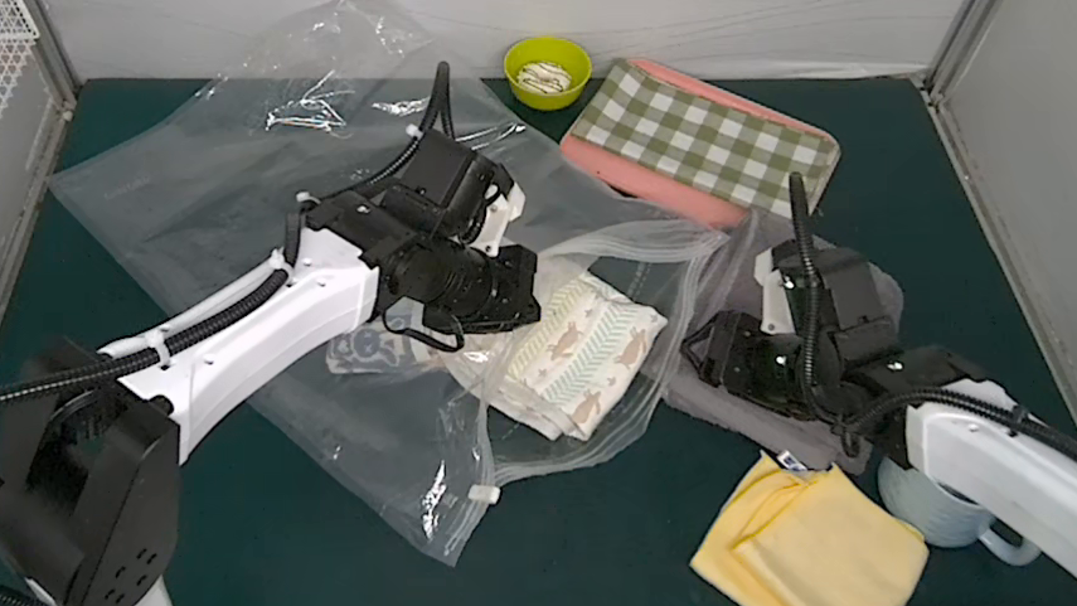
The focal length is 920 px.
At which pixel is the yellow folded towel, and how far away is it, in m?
(820, 557), 0.840 m
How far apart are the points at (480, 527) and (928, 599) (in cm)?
41.1
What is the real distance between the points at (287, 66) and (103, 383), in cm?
73.3
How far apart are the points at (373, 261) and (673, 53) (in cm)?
75.5
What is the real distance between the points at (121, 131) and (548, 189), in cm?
55.2
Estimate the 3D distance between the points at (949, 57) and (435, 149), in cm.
86.4
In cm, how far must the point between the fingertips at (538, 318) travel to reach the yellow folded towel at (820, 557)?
33.6
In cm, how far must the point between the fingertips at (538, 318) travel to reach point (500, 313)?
10.6
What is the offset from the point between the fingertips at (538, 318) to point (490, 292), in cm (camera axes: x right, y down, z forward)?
-4.6, -3.6, -9.3
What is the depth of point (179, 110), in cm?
117.8
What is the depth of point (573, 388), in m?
0.913
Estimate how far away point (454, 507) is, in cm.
80.0
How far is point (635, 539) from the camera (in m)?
0.861
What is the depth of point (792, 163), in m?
1.148
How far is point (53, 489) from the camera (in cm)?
48.2
